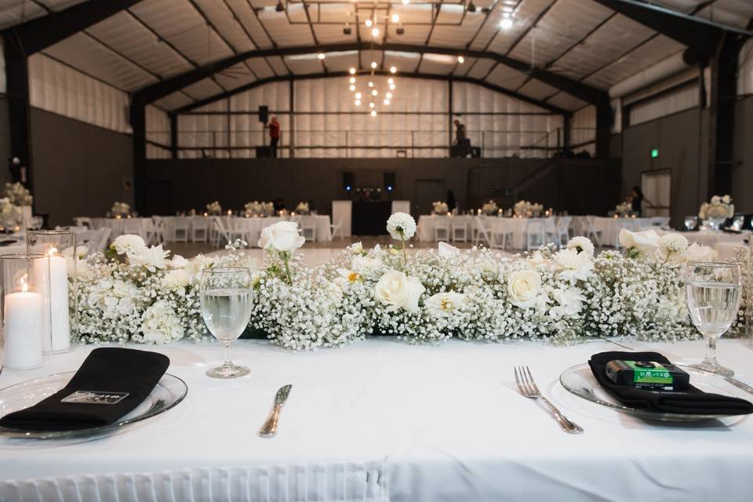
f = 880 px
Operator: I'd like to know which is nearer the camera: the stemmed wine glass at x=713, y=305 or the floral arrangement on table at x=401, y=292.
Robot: The stemmed wine glass.
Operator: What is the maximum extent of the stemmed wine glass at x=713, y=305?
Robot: 0.16 meters.
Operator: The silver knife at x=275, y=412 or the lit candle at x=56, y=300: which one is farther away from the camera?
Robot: The lit candle.
